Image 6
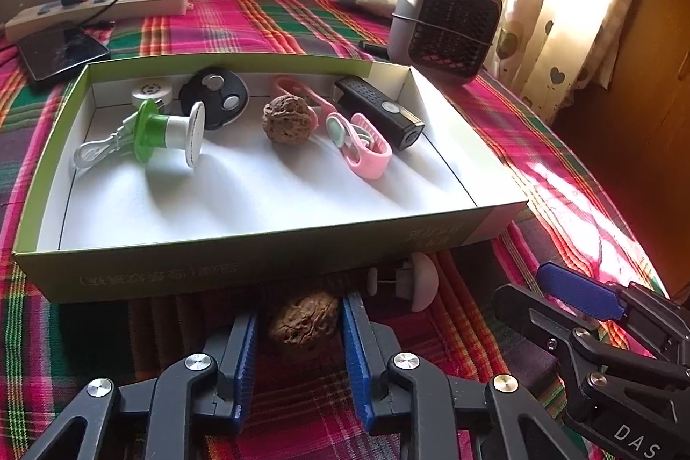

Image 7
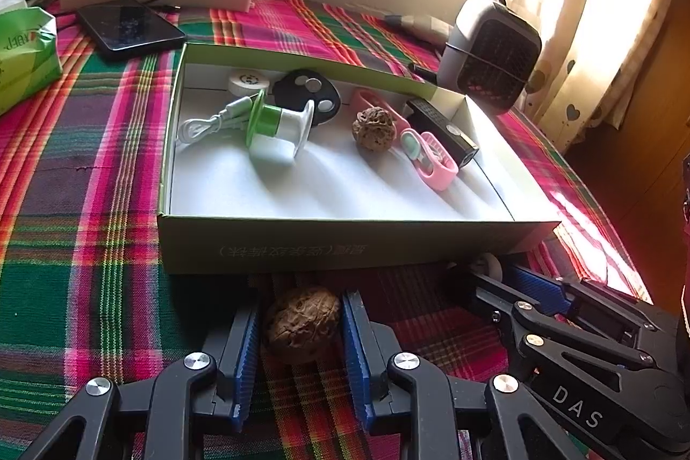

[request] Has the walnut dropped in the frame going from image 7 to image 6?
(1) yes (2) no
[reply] 2
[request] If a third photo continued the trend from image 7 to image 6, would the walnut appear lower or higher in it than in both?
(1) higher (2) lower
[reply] 1
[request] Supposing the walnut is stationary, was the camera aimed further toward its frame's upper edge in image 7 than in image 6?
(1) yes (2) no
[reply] 1
